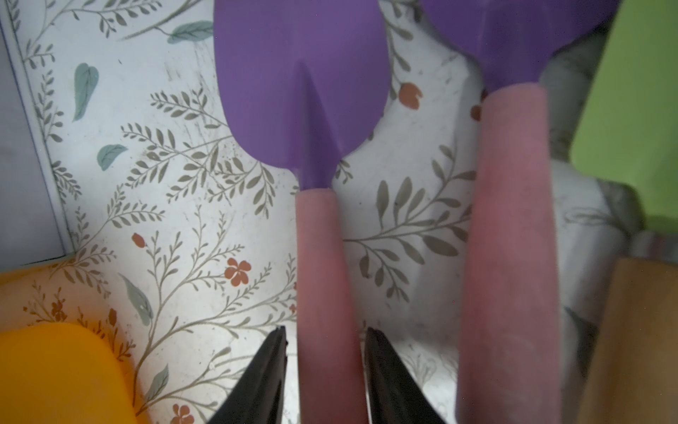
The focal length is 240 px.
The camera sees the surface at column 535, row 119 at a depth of 2.8 inches.
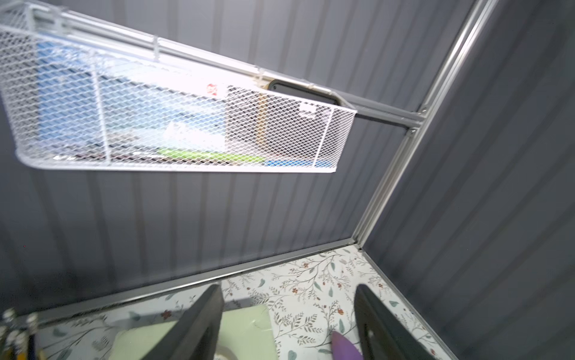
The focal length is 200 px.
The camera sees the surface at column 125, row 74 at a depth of 9.0 inches.
